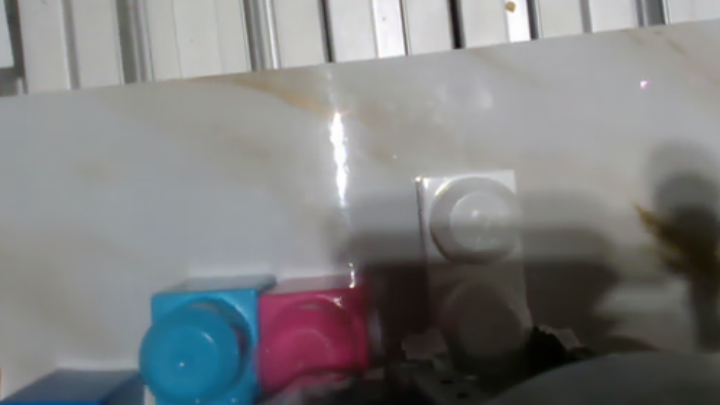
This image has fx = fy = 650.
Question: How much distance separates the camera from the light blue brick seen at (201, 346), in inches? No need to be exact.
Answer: About 7 in.

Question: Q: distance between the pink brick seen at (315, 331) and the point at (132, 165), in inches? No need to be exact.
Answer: Looks like 4 in.

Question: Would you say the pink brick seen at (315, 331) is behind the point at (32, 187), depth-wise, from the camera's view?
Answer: No.

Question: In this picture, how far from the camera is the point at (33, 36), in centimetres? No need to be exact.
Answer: It's about 23 cm away.

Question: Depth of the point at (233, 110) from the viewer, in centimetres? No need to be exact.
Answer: Roughly 23 cm from the viewpoint.

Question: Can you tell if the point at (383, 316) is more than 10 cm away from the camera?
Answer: Yes.

